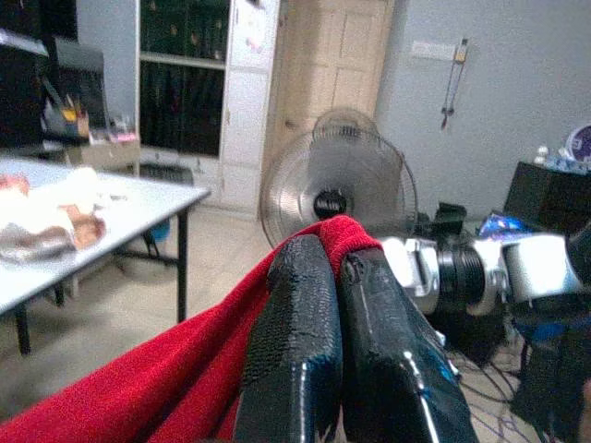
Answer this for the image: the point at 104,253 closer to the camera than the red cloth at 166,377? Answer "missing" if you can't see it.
nope
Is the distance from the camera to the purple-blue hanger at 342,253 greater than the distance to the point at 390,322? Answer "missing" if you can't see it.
missing
